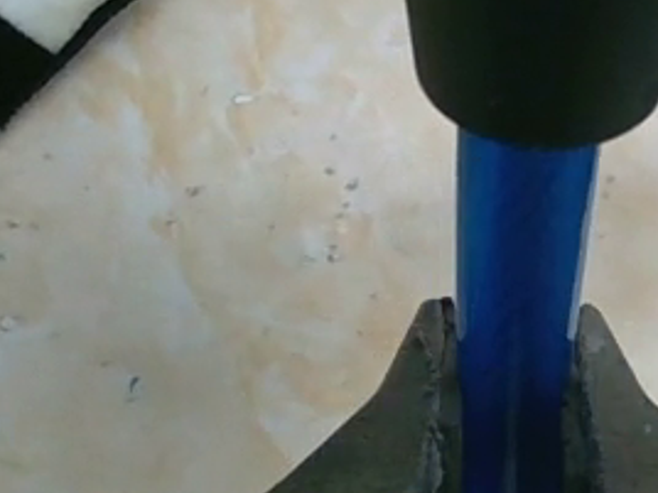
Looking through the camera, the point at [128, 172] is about 0.299 m away.
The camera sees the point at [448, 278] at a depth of 0.296 m.
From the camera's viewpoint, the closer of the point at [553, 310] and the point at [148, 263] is the point at [553, 310].
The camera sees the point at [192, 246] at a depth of 0.294 m.
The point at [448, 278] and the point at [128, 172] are 0.091 m apart.
